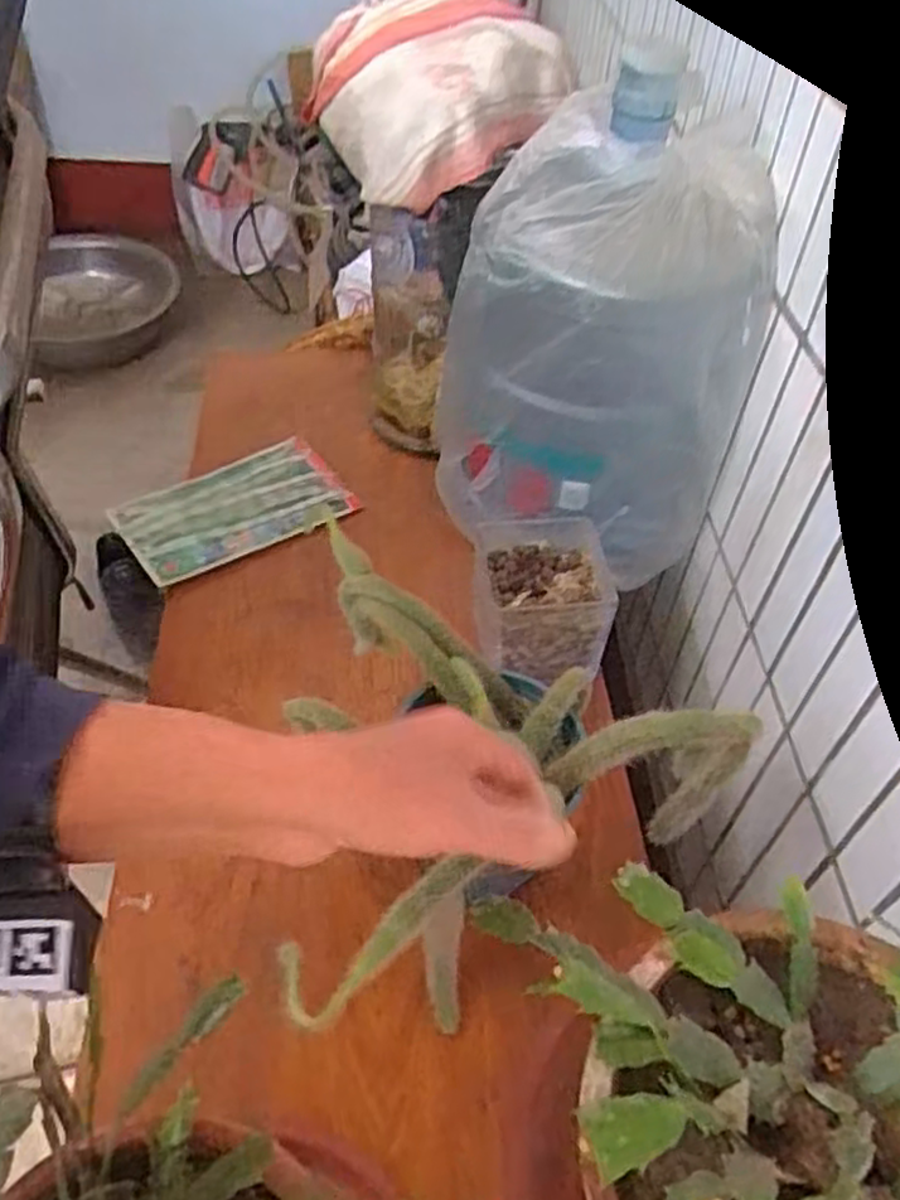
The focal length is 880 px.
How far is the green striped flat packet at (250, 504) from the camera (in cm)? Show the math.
Opposite edges: (130, 552), (333, 472)
Actual size ≈ 26.2 cm
Size in the image = √((333 − 130)² + (552 − 472)²) = 218 px
Depth = focal length × actual size / size in the image = 880 × 26.2 / 218 = 105.8 cm
